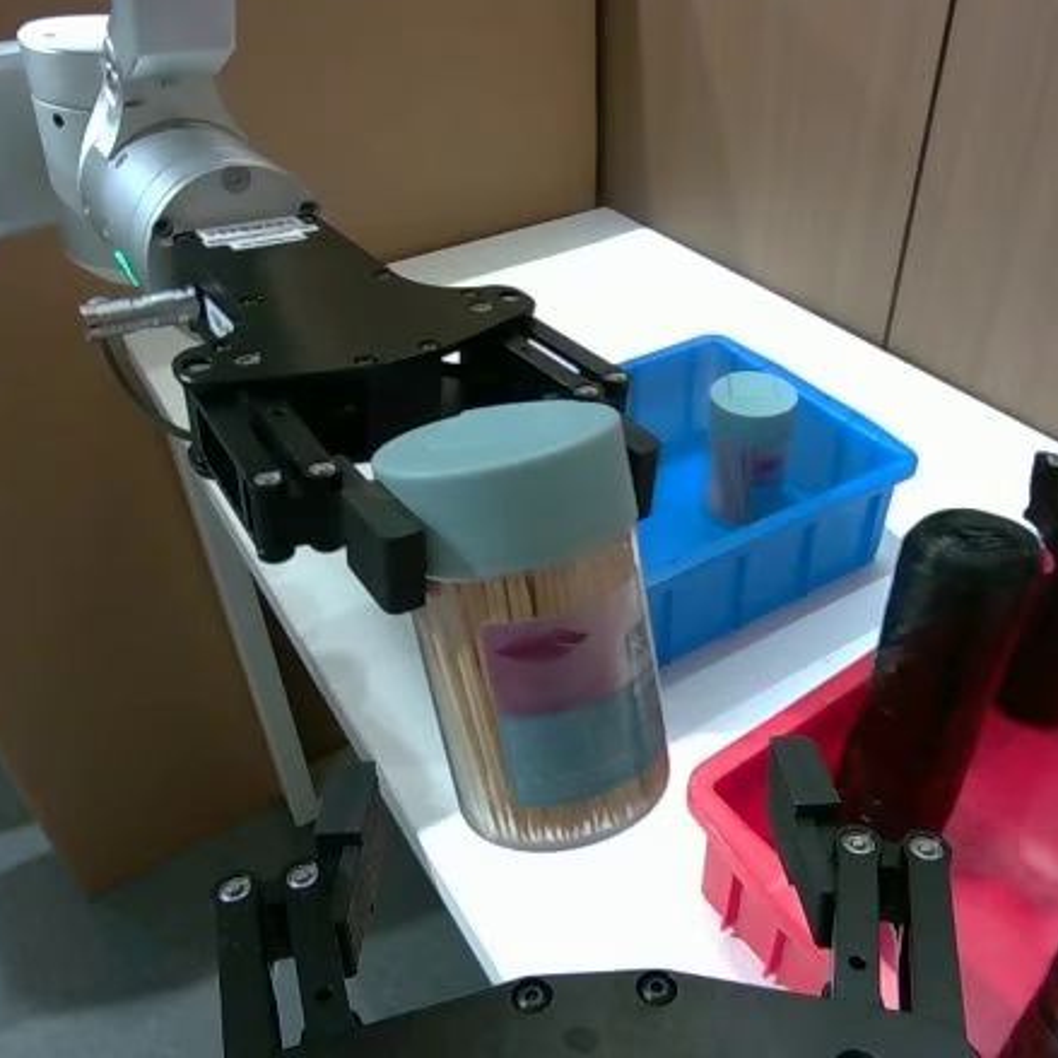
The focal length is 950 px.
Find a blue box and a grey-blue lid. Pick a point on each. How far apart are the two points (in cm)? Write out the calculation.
Blue box: at (714, 574), depth: about 46.8 cm
Grey-blue lid: at (516, 485), depth: about 16.7 cm
Difference in the image plane: about 9.8 cm
Depth difference = 46.8 - 16.7 = 30.1 cm
Distance = sqrt(difference in the image plane^2 + depth difference^2) = sqrt(9.8^2 + 30.1^2) = 31.7 cm
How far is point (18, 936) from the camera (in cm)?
103.5
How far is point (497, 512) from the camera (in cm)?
16.8
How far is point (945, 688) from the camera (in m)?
0.327
